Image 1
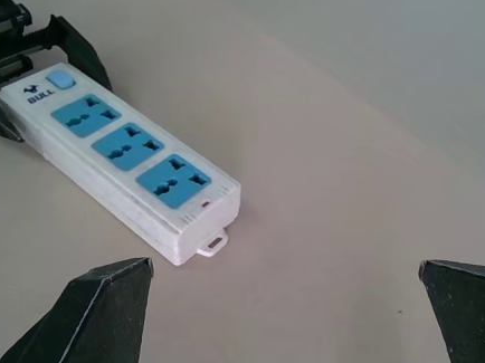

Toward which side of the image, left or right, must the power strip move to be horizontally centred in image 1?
right
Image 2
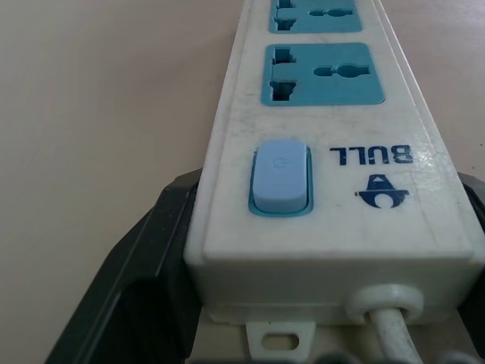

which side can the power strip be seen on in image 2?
right
